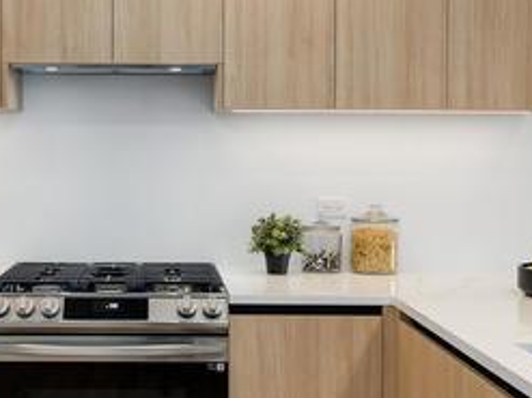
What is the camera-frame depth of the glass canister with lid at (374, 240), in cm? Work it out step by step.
Edges: (374, 205), (374, 275)
Actual size parallel to the image plane ≈ 24.7 cm
Size in the image = 275 − 205 = 70 px
Focal length ≈ 880 px
Depth = focal length × actual size ÷ size in the image = 880 × 24.7 ÷ 70 = 310.5 cm
